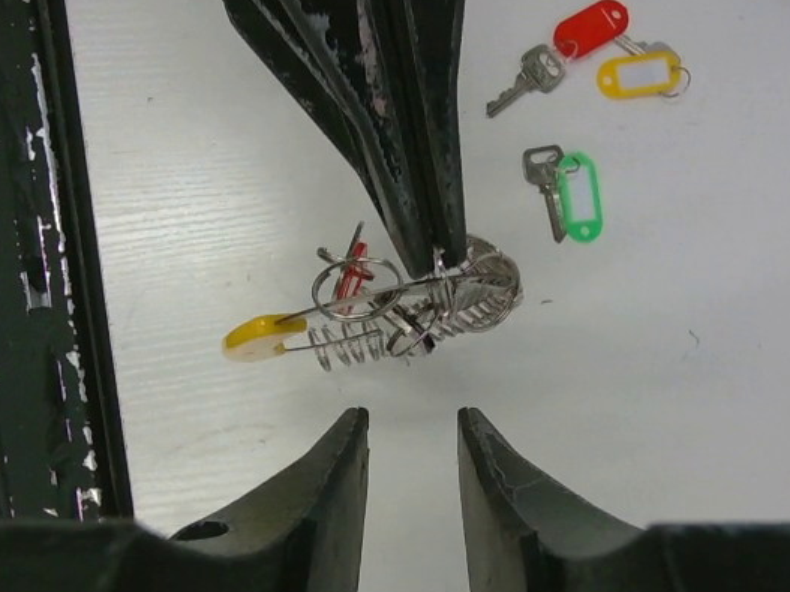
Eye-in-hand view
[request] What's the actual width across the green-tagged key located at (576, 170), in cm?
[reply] 2.1
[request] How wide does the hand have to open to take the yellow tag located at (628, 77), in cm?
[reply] 2.2
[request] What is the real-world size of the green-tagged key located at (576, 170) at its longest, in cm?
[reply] 4.9
